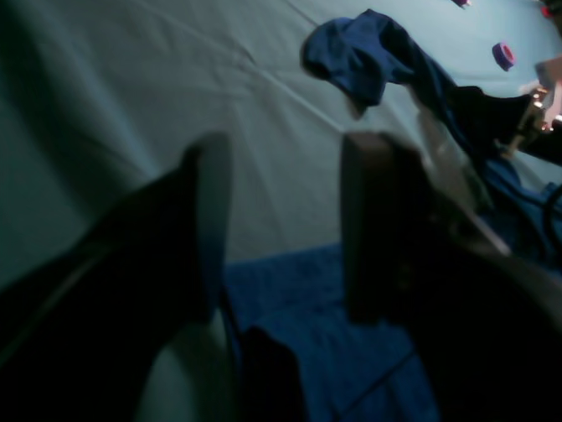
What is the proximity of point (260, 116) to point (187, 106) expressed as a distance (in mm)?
64

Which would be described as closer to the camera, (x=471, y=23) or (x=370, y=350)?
(x=370, y=350)

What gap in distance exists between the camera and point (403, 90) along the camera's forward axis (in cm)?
52.5

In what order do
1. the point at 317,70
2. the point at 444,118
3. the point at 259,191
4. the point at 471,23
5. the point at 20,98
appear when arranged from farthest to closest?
the point at 471,23 > the point at 444,118 > the point at 317,70 > the point at 259,191 > the point at 20,98

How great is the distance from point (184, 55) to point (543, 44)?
3.290 ft

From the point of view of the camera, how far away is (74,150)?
256mm

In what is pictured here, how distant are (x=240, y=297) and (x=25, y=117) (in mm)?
158

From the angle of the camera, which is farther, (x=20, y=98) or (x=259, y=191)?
(x=259, y=191)

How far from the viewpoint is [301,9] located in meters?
0.446

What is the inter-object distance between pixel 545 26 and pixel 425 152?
2.820 feet

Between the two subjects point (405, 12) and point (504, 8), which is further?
point (504, 8)

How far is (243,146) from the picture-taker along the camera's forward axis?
13.20 inches

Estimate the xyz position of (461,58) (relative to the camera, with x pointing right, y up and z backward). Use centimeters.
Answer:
(27.2, 23.1, -67.0)

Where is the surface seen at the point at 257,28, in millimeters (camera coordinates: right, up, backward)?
(-20, 159, -393)

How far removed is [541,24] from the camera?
3.514 ft

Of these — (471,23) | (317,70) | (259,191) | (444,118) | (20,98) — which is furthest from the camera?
(471,23)

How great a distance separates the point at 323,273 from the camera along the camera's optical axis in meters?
0.339

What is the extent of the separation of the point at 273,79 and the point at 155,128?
130 millimetres

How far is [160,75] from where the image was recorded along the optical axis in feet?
1.020

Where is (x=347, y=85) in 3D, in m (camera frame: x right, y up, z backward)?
(0.066, 0.125, -0.446)

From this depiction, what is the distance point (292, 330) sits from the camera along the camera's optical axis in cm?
30.0

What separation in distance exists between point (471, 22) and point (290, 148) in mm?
569

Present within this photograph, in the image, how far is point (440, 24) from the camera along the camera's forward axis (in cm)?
66.2
